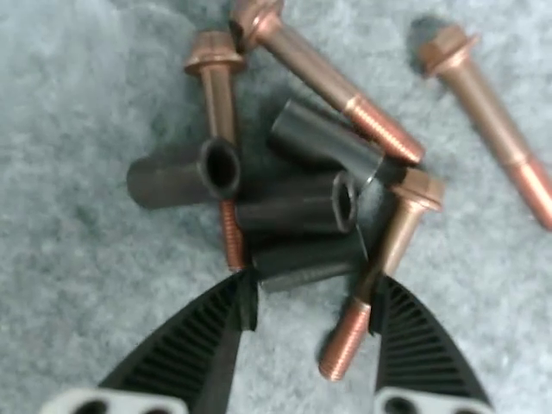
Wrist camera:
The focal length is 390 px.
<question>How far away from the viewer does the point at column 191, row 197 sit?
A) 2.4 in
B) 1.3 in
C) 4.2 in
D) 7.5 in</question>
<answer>C) 4.2 in</answer>
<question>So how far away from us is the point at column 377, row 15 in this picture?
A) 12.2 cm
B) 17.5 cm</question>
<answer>A) 12.2 cm</answer>
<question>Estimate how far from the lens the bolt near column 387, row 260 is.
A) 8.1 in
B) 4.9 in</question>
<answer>B) 4.9 in</answer>
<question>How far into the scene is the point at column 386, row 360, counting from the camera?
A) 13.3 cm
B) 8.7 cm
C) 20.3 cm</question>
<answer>B) 8.7 cm</answer>
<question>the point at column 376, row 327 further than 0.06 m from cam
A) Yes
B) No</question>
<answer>A) Yes</answer>
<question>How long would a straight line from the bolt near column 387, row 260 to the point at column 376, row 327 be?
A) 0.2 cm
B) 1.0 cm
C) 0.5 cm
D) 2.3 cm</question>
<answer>D) 2.3 cm</answer>
